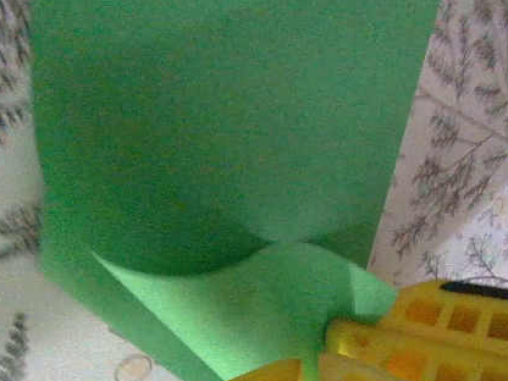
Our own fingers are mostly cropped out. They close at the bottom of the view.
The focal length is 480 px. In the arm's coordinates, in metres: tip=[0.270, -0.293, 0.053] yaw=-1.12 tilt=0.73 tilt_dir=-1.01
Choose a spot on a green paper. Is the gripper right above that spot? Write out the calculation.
Green paper: pixel (228, 58)
Spot straight below the gripper: (219, 307)
Error right in the image ≈ 0.009 m
Error up in the image ≈ 0.058 m
Image right, in the arm's axes = (cos(yaw), sin(yaw)) = (cos(-1.12), sin(-1.12)) = (0.436, -0.900)
Image up, in the arm's axes = (-sin(yaw), cos(yaw)) = (0.900, 0.436)
Move = error right × image right + error up × image up = 0.009 × (0.436, -0.900) + 0.058 × (0.900, 0.436) = (0.056, 0.017) m
Goal = tip + move = (0.270, -0.293) + (0.056, 0.017) = (0.326, -0.276) m
Length of the move = √(0.056² + 0.017²) = 0.059 m
Lined up (within 0.02 m)? 0.059 ≥ 0.02, so no
